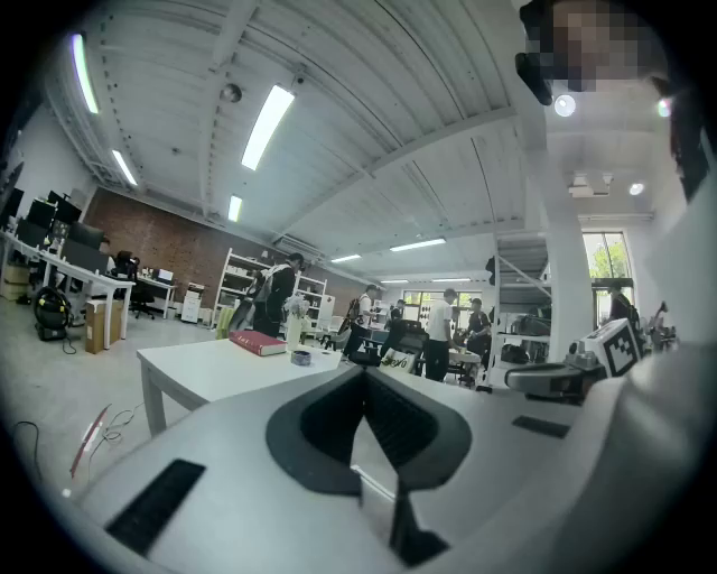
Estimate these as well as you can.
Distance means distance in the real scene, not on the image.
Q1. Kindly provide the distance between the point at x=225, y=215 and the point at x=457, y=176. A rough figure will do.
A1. 17 feet

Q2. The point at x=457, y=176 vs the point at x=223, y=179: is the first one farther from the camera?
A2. Nope

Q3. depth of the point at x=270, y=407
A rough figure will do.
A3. 1 foot

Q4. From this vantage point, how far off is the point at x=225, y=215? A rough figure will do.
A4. 12 feet

